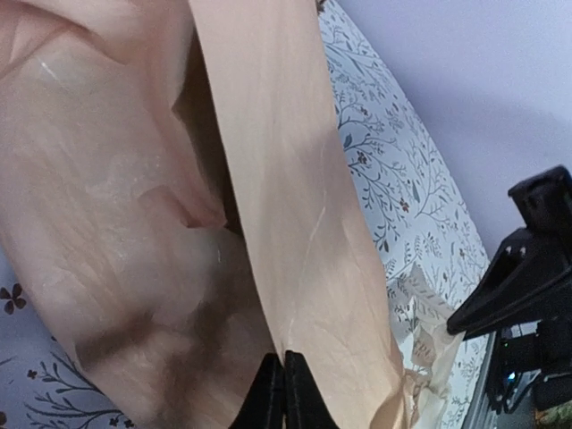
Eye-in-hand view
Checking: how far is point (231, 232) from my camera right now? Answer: From the viewpoint of this photo, point (231, 232) is 12.2cm away.
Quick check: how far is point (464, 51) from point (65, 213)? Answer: Measured in 3D, the distance from point (464, 51) to point (65, 213) is 62.9cm.
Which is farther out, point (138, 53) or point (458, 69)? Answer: Of point (138, 53) and point (458, 69), the more distant from the viewpoint is point (458, 69).
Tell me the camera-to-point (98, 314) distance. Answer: From the viewpoint of this photo, point (98, 314) is 8.4cm away.
